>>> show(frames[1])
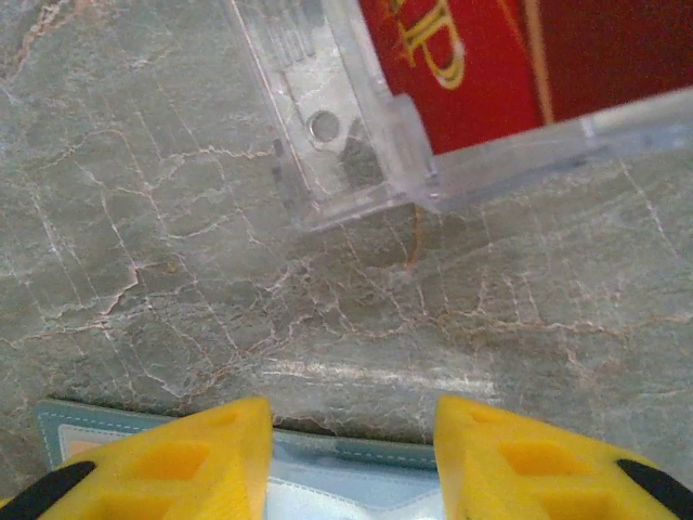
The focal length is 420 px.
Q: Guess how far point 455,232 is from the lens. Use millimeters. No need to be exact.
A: About 103 millimetres
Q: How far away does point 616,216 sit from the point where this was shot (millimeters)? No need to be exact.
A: About 96 millimetres
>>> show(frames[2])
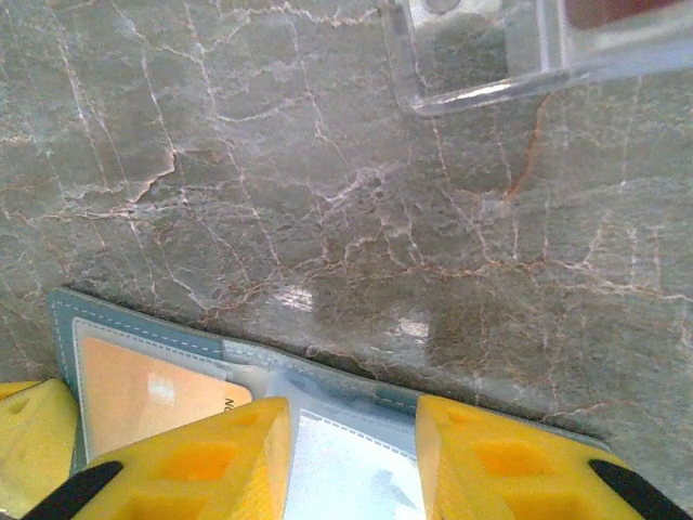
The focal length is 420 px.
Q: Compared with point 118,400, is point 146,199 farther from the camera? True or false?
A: False
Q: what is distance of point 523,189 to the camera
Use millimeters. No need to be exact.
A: About 84 millimetres
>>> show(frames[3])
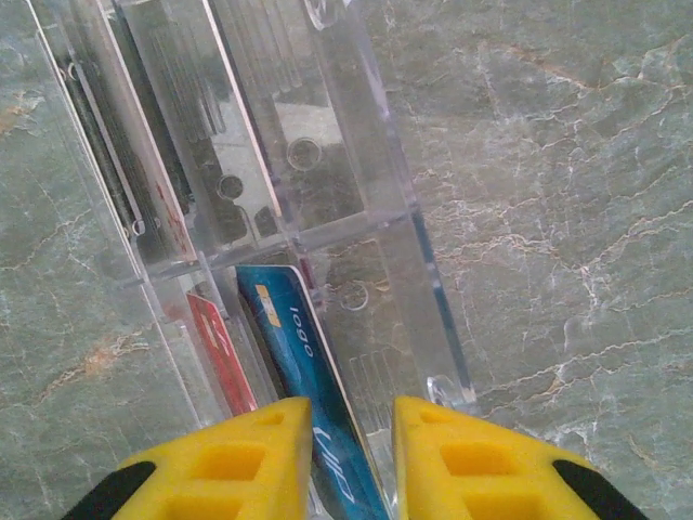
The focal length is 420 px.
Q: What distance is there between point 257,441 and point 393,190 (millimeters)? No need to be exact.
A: About 118 millimetres
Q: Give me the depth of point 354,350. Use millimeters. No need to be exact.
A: About 179 millimetres
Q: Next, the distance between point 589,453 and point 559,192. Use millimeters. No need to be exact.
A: About 119 millimetres
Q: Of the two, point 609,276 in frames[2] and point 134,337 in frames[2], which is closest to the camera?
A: Point 609,276 in frames[2]
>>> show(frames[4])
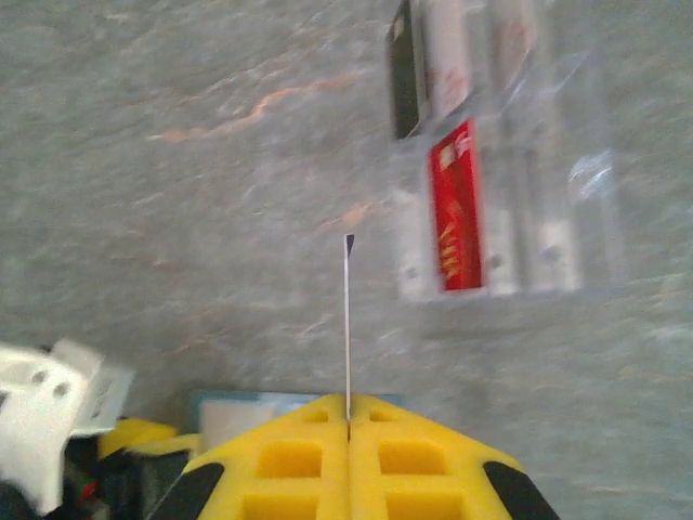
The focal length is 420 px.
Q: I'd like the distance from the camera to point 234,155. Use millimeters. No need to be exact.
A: About 323 millimetres
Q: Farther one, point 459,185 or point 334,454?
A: Point 459,185
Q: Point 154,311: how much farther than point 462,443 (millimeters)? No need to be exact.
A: About 258 millimetres
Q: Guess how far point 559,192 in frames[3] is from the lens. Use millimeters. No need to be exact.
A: About 171 millimetres
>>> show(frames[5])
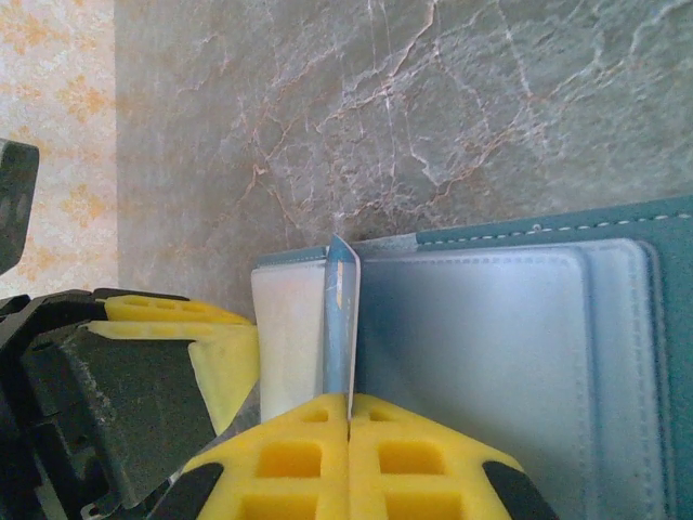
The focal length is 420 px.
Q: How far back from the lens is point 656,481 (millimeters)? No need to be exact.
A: About 61 millimetres
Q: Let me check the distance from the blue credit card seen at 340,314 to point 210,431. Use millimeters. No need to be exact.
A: About 68 millimetres
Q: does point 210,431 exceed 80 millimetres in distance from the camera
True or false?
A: True
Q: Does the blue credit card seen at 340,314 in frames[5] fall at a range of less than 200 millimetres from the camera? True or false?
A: True
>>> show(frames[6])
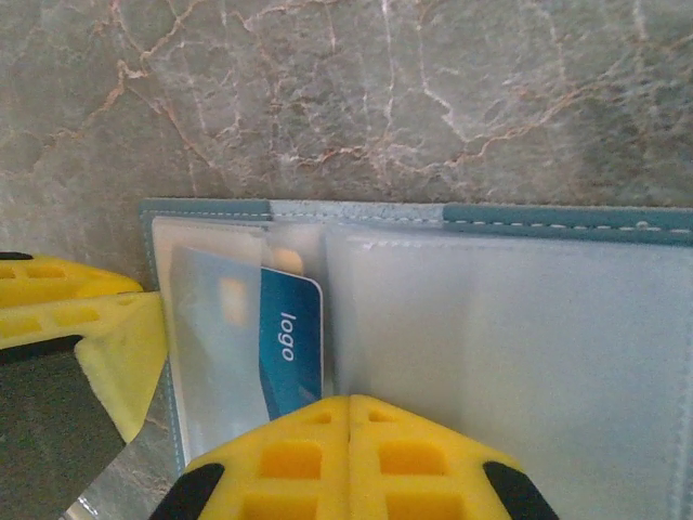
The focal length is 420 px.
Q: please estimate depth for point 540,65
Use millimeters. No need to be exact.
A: About 65 millimetres
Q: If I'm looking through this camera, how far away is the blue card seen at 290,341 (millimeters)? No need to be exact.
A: About 99 millimetres
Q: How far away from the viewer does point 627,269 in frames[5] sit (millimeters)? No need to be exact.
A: About 63 millimetres
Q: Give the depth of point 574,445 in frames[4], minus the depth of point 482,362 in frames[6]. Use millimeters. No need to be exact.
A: 168 millimetres
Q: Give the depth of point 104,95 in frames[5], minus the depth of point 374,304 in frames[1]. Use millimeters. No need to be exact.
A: 449 millimetres
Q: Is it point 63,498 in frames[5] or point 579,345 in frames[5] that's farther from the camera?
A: Point 63,498 in frames[5]
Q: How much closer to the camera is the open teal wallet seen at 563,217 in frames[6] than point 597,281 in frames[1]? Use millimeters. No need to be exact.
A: 33 millimetres
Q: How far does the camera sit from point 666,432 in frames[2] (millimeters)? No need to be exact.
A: About 95 millimetres
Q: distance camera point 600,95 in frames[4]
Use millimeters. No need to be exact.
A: About 262 millimetres
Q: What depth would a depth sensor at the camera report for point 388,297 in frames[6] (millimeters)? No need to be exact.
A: About 86 millimetres
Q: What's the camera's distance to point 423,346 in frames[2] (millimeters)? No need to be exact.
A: About 102 millimetres
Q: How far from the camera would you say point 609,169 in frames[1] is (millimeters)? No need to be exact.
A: About 93 millimetres
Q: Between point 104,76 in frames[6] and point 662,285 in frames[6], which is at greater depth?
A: Point 104,76 in frames[6]
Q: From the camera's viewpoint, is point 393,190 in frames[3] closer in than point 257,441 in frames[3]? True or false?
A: False
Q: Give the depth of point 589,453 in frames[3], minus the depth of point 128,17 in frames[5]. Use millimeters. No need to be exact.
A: -229 millimetres
